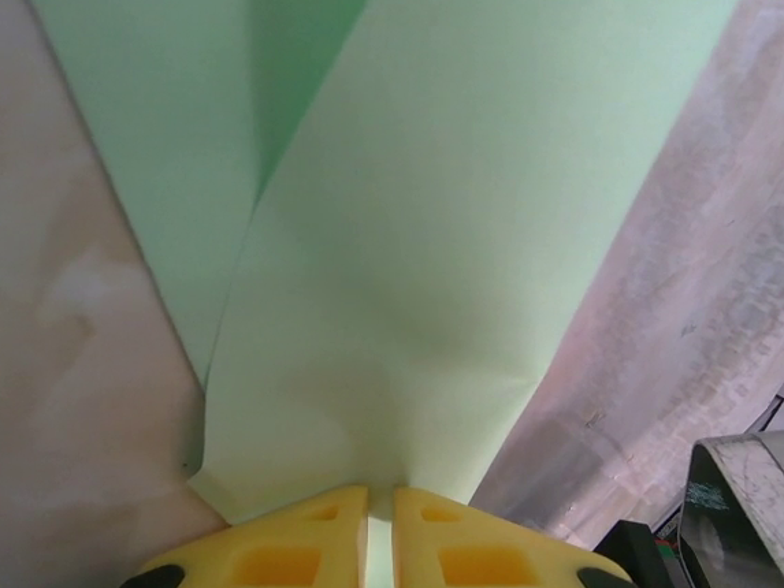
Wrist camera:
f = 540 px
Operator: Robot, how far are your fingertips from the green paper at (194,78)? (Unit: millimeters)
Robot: 74
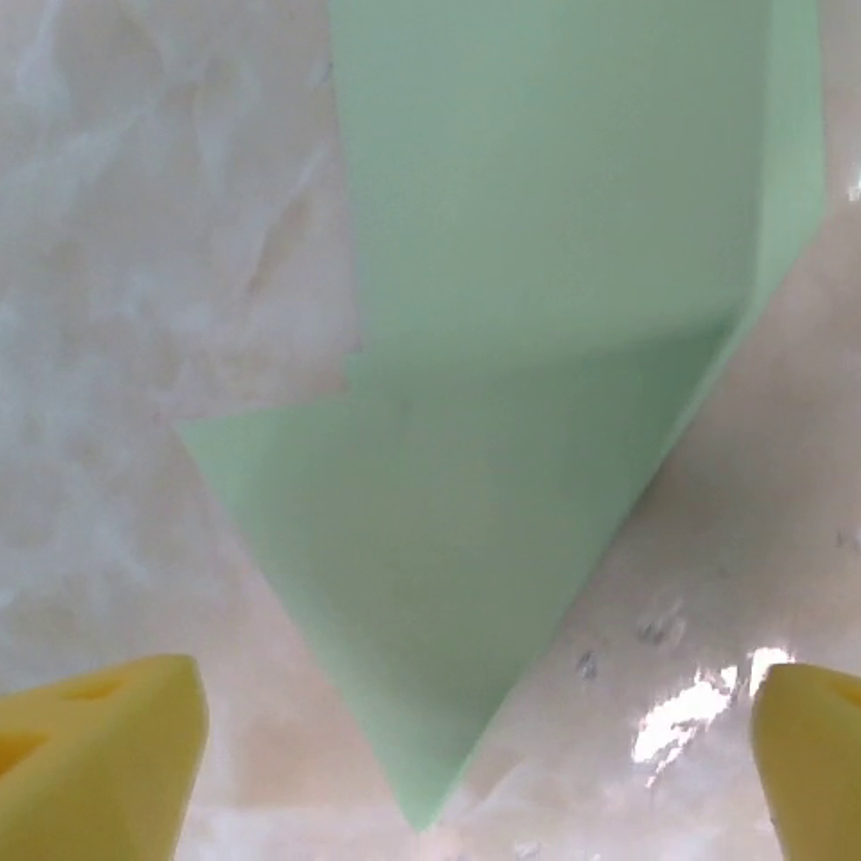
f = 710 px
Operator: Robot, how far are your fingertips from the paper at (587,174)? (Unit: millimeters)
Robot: 80
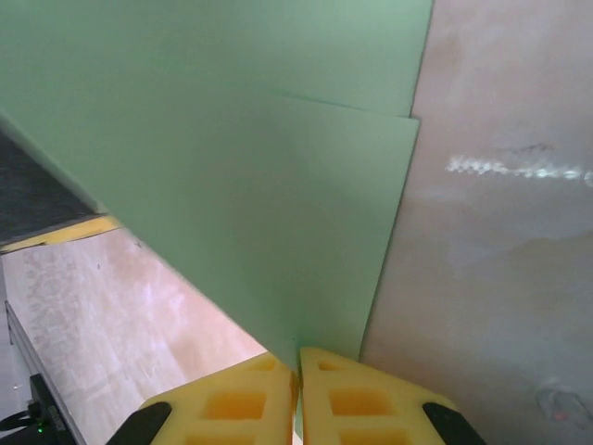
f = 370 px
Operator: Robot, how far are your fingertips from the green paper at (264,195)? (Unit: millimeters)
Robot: 46
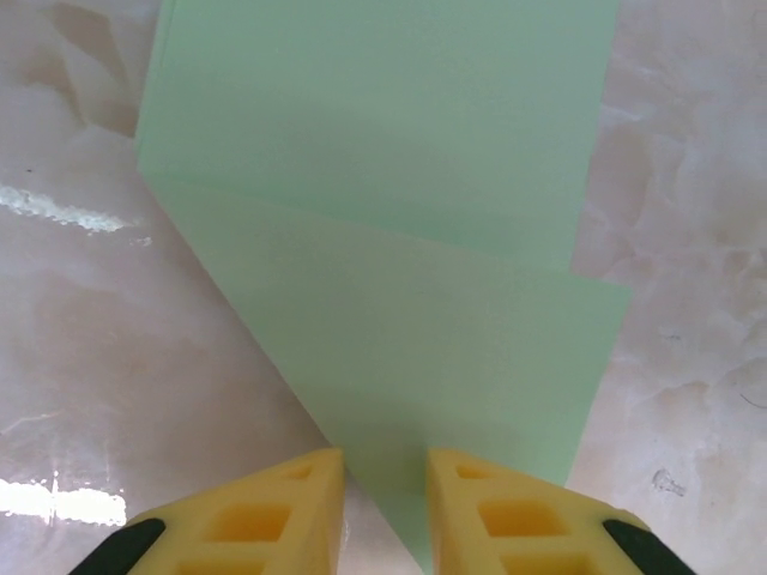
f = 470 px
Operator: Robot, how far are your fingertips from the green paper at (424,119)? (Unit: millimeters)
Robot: 72
